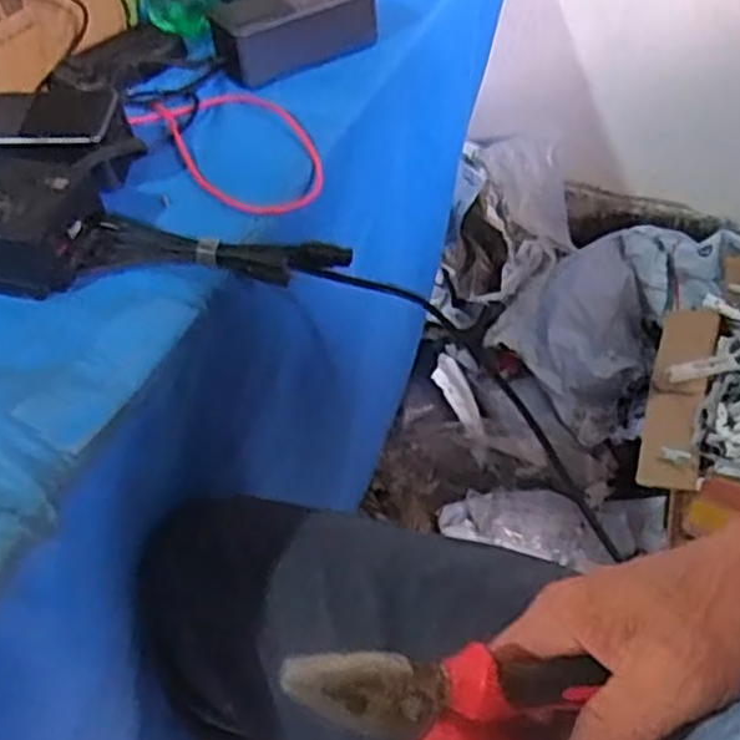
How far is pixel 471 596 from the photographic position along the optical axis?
490 millimetres

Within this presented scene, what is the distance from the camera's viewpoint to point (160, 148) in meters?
0.603

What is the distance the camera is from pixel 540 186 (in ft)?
3.393

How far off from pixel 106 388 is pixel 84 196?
14.3cm

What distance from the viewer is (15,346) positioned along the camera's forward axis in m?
0.468

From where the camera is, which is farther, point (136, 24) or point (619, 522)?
point (619, 522)

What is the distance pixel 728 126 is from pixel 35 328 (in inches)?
32.49

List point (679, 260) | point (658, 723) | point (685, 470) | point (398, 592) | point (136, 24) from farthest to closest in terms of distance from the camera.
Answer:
point (679, 260), point (685, 470), point (136, 24), point (398, 592), point (658, 723)

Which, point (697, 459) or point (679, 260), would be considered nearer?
point (697, 459)

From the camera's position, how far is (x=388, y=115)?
28.00 inches

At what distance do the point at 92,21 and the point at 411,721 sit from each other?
61.2 centimetres

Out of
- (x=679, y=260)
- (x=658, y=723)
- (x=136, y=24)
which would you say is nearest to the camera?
(x=658, y=723)

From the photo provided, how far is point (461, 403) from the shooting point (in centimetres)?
107.6

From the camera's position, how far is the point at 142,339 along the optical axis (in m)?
0.476

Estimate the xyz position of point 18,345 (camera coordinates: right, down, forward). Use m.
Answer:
(-0.196, -0.014, 0.469)

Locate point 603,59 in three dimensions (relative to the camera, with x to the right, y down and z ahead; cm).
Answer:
(27.2, -36.2, 95.4)

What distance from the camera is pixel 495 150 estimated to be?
3.319ft

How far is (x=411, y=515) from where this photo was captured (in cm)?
111.6

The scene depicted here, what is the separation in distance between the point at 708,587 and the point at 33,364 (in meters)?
0.351

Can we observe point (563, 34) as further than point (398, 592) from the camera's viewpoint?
Yes

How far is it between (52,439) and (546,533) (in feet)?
2.476

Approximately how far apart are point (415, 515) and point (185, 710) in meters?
0.566

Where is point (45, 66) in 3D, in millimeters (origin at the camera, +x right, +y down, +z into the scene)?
(-261, -244, 670)
